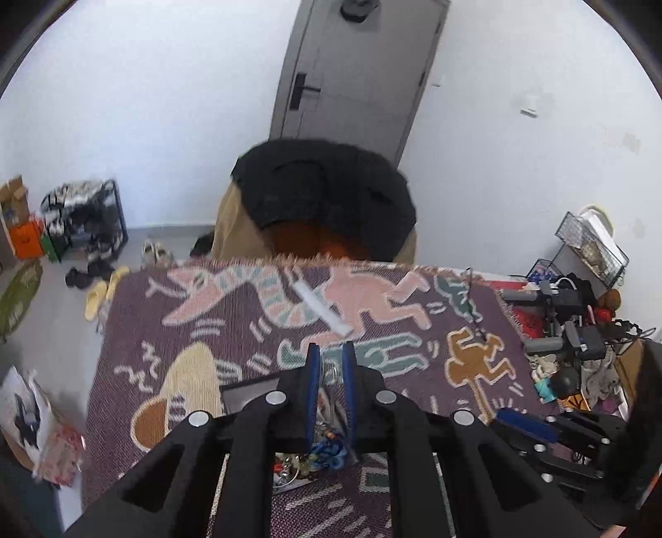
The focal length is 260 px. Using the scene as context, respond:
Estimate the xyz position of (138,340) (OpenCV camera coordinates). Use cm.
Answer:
(-26.4, 7.8, 26.8)

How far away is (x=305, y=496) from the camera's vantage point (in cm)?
19.5

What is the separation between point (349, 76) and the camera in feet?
3.678

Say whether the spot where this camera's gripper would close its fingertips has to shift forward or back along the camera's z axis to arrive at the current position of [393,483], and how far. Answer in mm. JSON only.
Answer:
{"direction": "back", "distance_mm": 81}

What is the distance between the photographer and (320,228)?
608 millimetres

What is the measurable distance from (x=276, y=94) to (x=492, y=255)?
4.616ft

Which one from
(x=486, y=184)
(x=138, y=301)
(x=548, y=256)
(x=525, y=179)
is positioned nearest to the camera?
(x=138, y=301)

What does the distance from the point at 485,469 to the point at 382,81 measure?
173.6 cm

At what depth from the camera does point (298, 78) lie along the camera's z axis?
107.4 centimetres

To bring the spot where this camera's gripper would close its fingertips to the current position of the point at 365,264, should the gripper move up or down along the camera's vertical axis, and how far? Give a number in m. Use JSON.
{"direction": "up", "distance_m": 0.071}

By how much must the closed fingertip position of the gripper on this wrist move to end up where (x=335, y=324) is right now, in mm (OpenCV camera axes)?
(7, 26, 243)

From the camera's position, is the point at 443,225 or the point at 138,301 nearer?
the point at 138,301

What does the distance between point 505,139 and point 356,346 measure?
3.707ft

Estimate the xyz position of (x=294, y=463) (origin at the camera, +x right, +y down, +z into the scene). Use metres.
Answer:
(-0.036, 0.177, 0.203)

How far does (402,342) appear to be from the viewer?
1.257 ft

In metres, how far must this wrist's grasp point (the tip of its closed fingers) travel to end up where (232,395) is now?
0.153

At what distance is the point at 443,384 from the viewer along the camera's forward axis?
33.7 cm

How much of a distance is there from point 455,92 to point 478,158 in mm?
465

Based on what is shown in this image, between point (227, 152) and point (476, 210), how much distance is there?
4.655ft

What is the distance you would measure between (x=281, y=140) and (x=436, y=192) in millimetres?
1056

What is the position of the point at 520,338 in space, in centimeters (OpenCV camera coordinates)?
(43.0, 12.6, 45.1)

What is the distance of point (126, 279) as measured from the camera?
31.5 cm

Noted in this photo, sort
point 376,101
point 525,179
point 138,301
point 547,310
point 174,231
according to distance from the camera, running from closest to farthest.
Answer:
point 138,301 < point 547,310 < point 525,179 < point 376,101 < point 174,231

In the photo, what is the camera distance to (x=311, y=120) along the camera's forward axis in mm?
1288

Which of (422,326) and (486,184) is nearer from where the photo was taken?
(422,326)

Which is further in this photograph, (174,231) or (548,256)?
(174,231)

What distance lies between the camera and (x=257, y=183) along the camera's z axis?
1.589 feet
